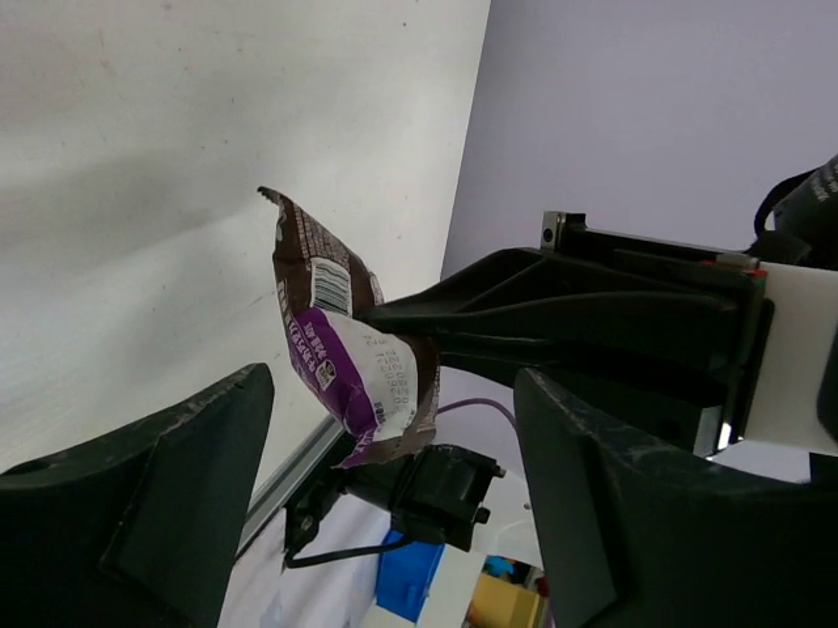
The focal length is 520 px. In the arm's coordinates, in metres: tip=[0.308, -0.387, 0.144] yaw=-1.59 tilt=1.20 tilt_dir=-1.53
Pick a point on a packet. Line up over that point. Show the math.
Packet: pixel (343, 353)
Spot straight below the gripper: (76, 273)
Error right in the picture: about 0.008 m
Error up in the picture: about -0.008 m
Picture right, in the arm's axes = (cos(yaw), sin(yaw)) = (cos(-1.59), sin(-1.59)) = (-0.019, -1.000)
Picture up, in the arm's axes = (-sin(yaw), cos(yaw)) = (1.000, -0.019)
Move = error right * picture right + error up * picture up = 0.008 * (-0.019, -1.000) + (-0.008) * (1.000, -0.019) = (-0.008, -0.008) m
Goal = tip + move = (0.308, -0.387) + (-0.008, -0.008) = (0.300, -0.395) m
Length of the move = sqrt((-0.008)^2 + (-0.008)^2) = 0.011 m
Lined up before moving (within 0.02 m)? 0.011 < 0.02, so yes
